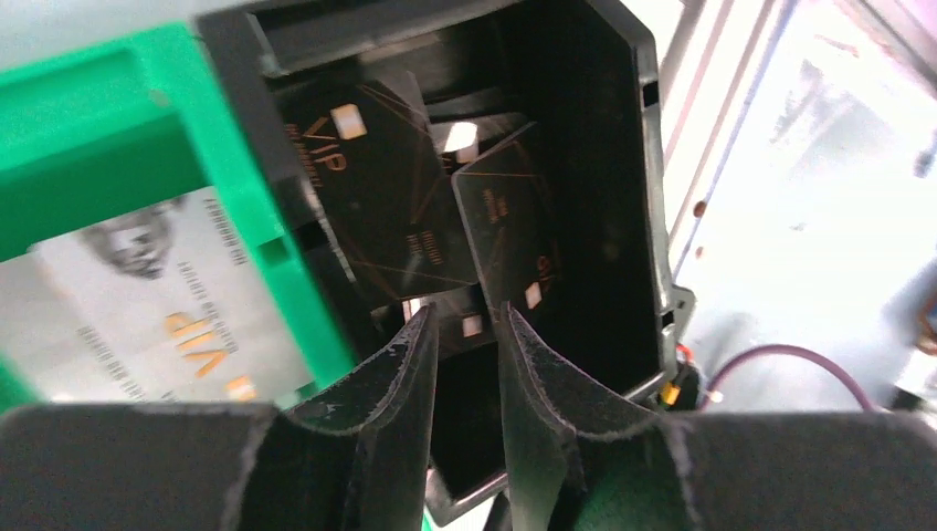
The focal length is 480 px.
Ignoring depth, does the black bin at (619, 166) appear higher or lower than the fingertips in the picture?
Higher
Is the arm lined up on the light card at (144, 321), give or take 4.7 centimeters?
No
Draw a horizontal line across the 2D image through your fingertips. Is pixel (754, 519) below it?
Yes
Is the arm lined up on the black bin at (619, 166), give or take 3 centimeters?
No
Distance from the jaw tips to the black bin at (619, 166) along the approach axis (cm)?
5.2 centimeters
